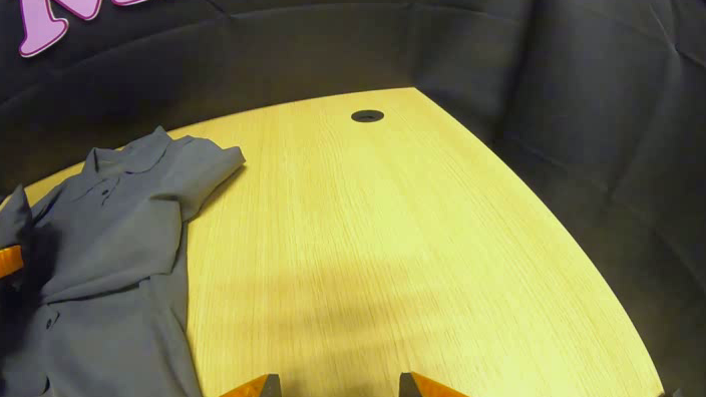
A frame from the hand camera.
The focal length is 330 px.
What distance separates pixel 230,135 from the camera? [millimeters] 511 mm
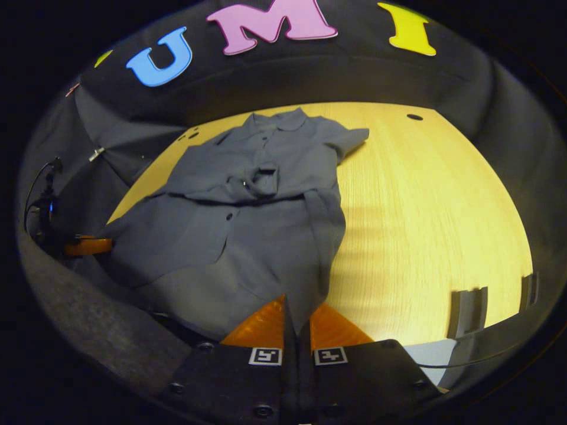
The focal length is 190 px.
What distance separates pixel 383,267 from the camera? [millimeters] 201 mm
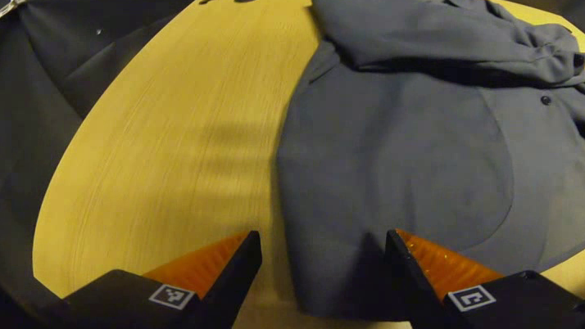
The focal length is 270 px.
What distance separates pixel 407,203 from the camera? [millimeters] 170 mm
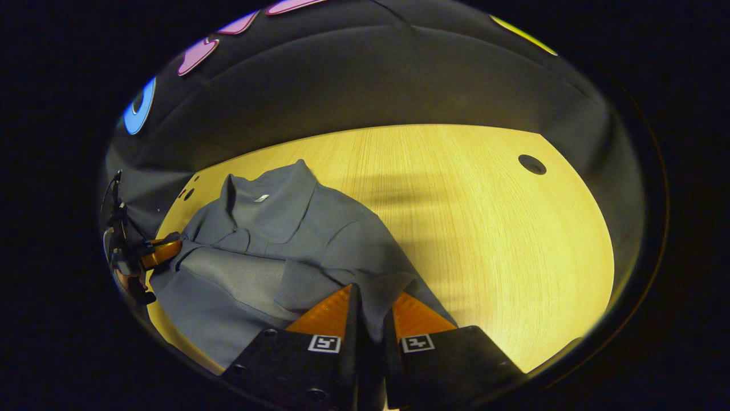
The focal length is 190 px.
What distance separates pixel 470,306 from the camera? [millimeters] 113 mm
